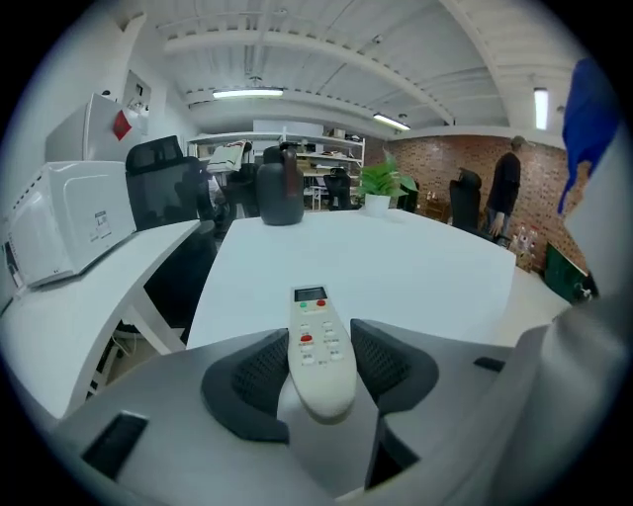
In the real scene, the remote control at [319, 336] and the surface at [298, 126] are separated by 5.006 m, point to point.
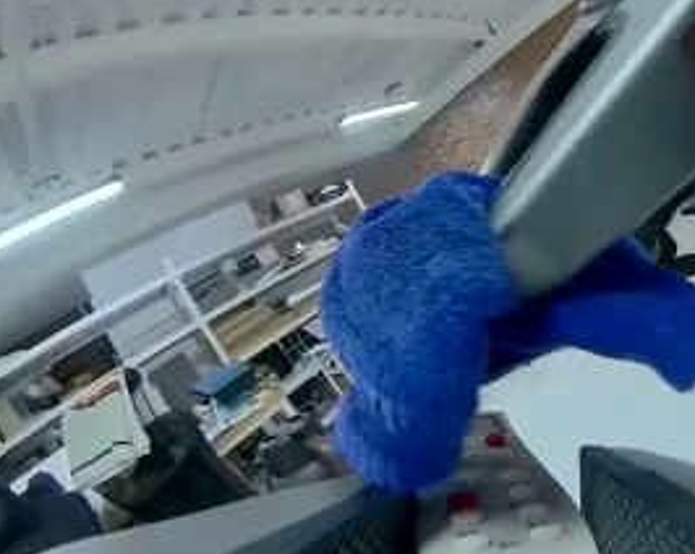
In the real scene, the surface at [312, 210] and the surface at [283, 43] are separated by 1.639 m, point to point.
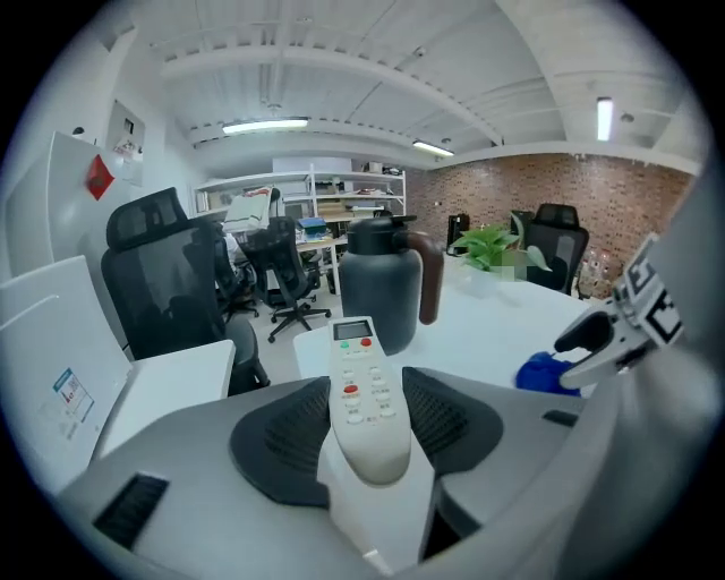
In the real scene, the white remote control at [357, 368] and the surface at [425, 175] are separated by 6.029 m, point to point.
